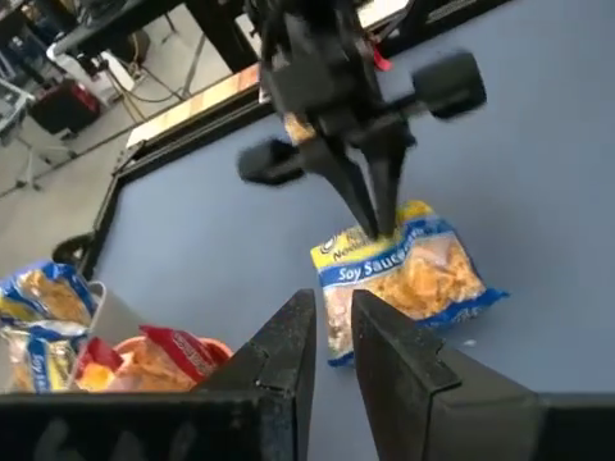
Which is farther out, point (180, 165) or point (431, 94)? point (180, 165)
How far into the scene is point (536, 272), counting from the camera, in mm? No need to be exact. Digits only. 294
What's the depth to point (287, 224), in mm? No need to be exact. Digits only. 443
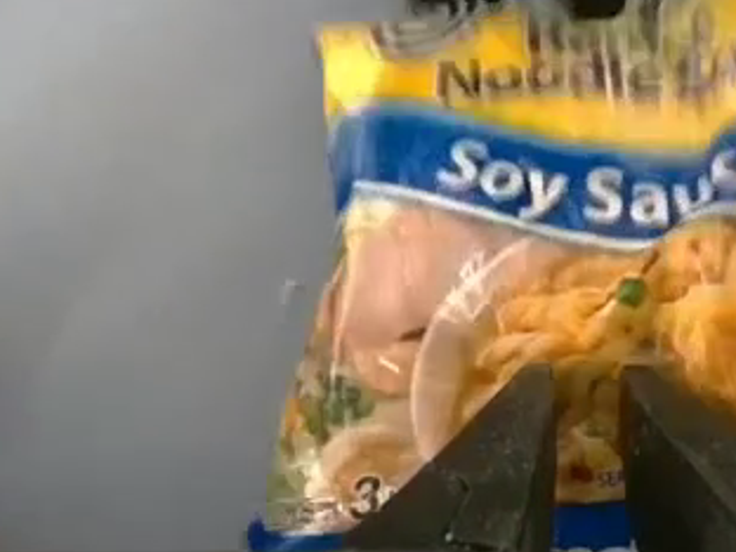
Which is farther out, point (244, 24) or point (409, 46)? point (244, 24)
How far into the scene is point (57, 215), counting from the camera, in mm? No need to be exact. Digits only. 268
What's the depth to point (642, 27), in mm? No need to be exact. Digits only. 128
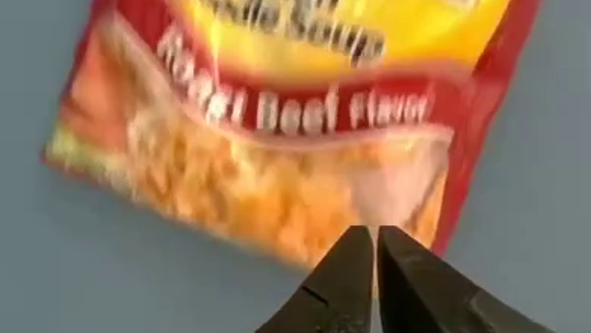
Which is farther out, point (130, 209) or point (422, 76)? point (130, 209)
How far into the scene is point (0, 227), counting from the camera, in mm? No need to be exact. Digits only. 195
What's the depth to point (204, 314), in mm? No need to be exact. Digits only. 180
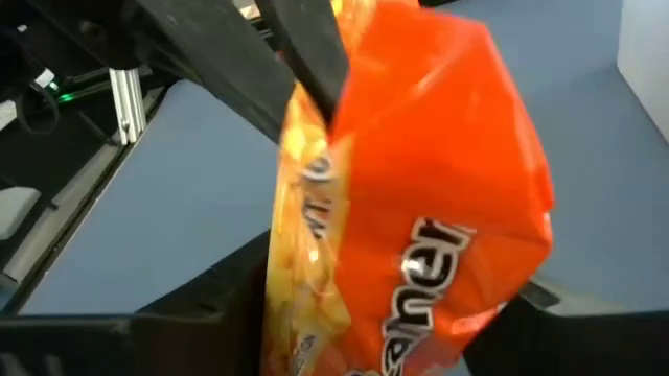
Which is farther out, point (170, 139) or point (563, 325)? point (170, 139)
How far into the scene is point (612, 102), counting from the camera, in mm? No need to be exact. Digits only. 188
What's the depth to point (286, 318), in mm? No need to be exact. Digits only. 74
